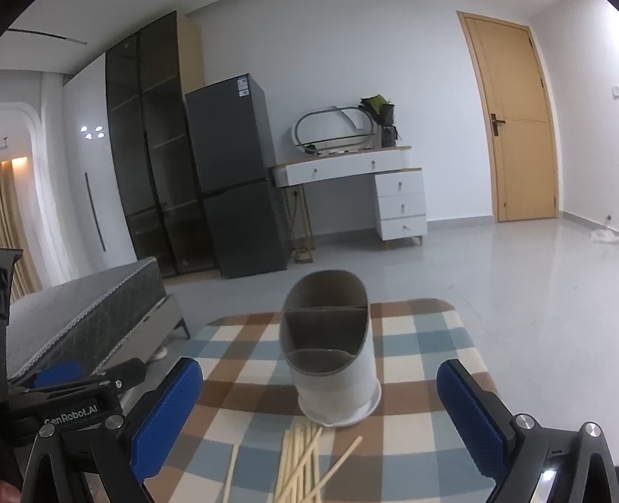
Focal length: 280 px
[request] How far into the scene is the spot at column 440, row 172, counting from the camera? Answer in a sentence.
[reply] The distance from the camera to the spot at column 440, row 172 is 7.1 ft.
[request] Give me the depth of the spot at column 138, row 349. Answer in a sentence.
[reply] The camera sees the spot at column 138, row 349 at a depth of 2.9 ft.
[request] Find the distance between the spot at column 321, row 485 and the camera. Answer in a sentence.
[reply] Relative to the camera, the spot at column 321, row 485 sits at a depth of 0.8 ft.
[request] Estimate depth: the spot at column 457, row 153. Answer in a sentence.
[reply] The range from the camera to the spot at column 457, row 153 is 6.9 ft.
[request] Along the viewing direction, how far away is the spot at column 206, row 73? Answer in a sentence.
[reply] By my estimate, the spot at column 206, row 73 is 6.7 ft from the camera.
